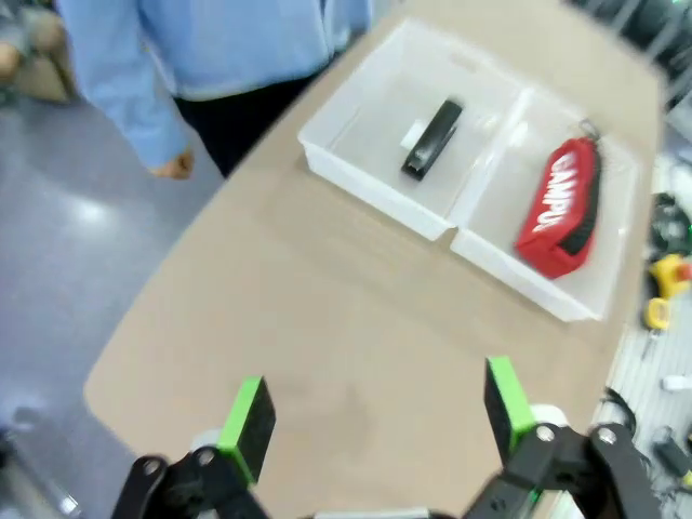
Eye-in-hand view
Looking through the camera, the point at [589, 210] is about 410 mm away.
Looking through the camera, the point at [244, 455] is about 101 mm away.
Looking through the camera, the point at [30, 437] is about 1117 mm away.
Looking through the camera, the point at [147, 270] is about 1378 mm away.
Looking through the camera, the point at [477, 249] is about 442 mm away.
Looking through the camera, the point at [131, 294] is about 1343 mm away.
